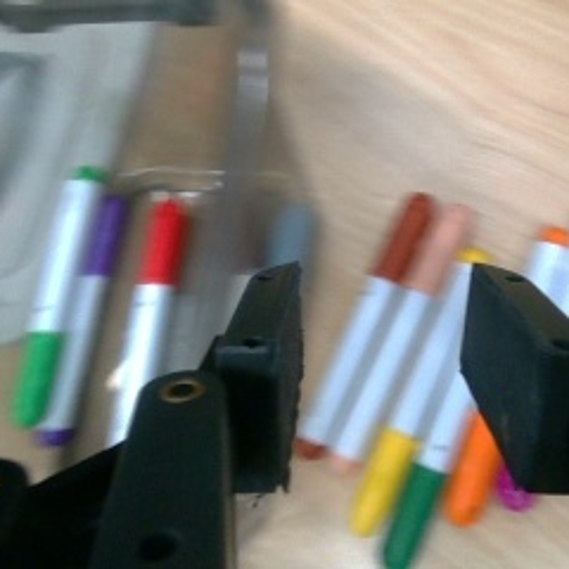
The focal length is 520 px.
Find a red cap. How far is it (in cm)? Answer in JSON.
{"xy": [164, 238], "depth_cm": 25.8}
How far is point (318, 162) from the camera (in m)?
0.279
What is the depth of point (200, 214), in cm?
28.6
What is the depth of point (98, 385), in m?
0.275
